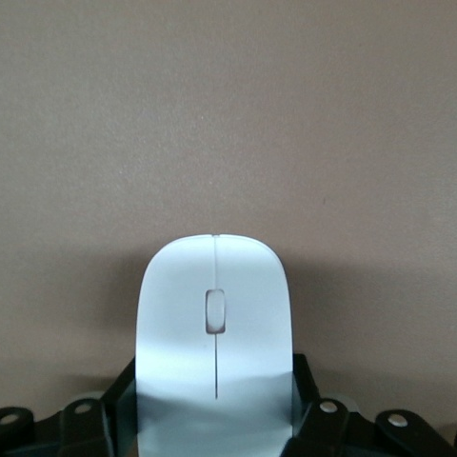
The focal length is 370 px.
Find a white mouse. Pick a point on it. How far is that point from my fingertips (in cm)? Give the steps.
Where the fingertips would meet: at (218, 372), depth ≈ 16.4 cm
White mouse: at (214, 343), depth ≈ 13.2 cm
Ahead = object depth - fingertip depth = 13.2 - 16.4 = -3.2 cm
Right of the fingertips ≈ 0.1 cm
Down from the fingertips ≈ -2.3 cm
Distance = sqrt(ahead^2 + right^2 + down^2) = sqrt((-3.2)^2 + 0.1^2 + (-2.3)^2) = 3.9 cm
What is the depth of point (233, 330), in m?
0.13
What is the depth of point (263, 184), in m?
0.16
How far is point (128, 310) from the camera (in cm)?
15.3
